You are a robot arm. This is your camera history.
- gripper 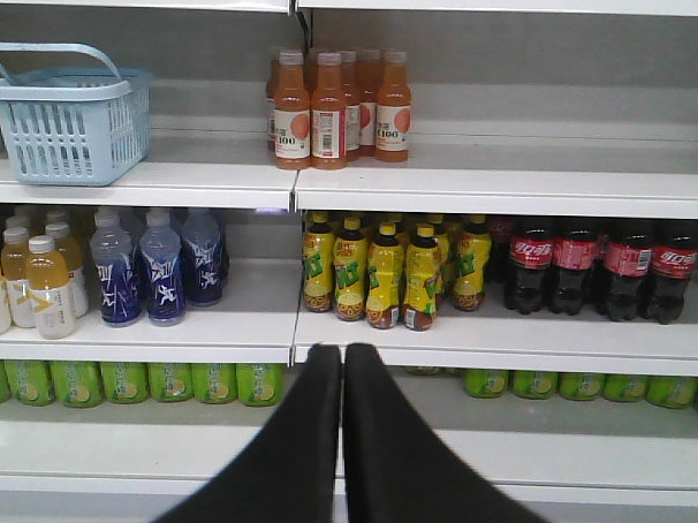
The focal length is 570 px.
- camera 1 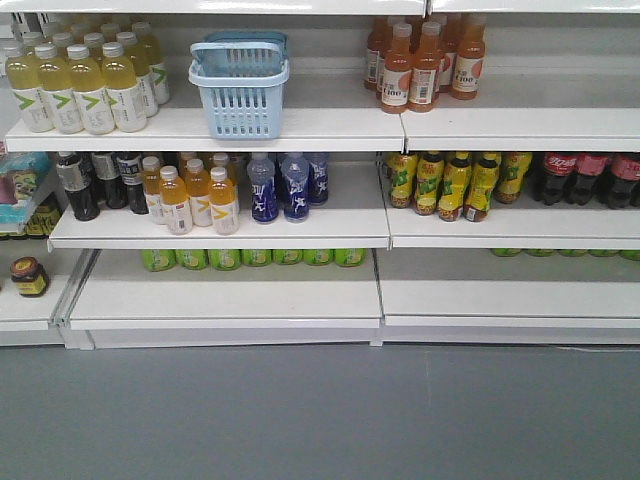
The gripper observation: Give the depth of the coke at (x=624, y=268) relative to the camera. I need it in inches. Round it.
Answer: About 43 inches.
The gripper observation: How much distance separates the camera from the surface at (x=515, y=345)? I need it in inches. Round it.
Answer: About 42 inches.
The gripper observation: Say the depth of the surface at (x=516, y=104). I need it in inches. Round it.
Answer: About 47 inches.
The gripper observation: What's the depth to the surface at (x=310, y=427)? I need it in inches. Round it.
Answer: About 3 inches.
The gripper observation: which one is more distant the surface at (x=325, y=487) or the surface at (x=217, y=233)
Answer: The surface at (x=217, y=233).
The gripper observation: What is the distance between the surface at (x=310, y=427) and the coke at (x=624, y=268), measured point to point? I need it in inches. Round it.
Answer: About 45 inches.
